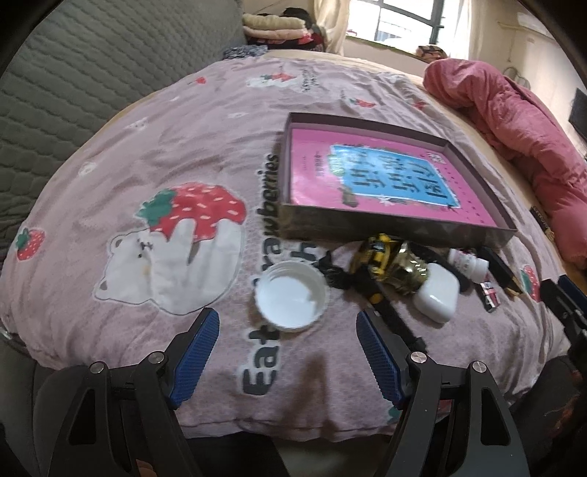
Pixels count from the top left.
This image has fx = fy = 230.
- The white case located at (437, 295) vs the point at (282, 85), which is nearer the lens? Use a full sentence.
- Of the white case located at (437, 295) and the point at (282, 85), the one in front from the camera's view is the white case located at (437, 295).
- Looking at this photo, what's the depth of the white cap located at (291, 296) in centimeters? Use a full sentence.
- The white cap located at (291, 296) sits 16.4 centimeters from the camera.
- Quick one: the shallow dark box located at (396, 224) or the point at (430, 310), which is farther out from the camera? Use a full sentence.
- Of the two, the point at (430, 310) and the shallow dark box located at (396, 224), the farther is the shallow dark box located at (396, 224).
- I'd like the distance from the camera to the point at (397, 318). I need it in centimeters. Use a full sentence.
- The camera is separated from the point at (397, 318) by 14.8 centimeters.
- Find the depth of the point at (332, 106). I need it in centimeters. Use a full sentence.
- The distance from the camera to the point at (332, 106) is 40.2 centimeters.
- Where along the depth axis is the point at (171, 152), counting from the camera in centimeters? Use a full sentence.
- The point at (171, 152) is at a depth of 26.6 centimeters.
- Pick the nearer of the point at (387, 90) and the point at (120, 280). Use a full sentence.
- In the depth comparison of the point at (387, 90) and the point at (120, 280), the closer one is the point at (120, 280).
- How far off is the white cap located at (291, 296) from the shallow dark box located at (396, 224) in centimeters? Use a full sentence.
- The direct distance between the shallow dark box located at (396, 224) and the white cap located at (291, 296) works out to 11.1 centimeters.
